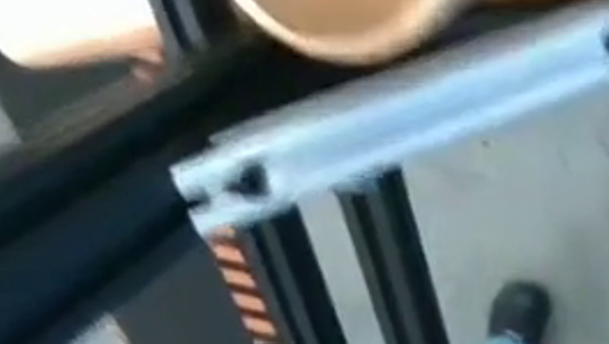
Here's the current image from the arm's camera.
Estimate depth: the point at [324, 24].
15.5 cm
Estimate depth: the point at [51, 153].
18.9 cm
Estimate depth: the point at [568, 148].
113.9 cm
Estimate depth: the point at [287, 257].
33.3 cm
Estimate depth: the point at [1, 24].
38.6 cm
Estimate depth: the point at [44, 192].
18.4 cm
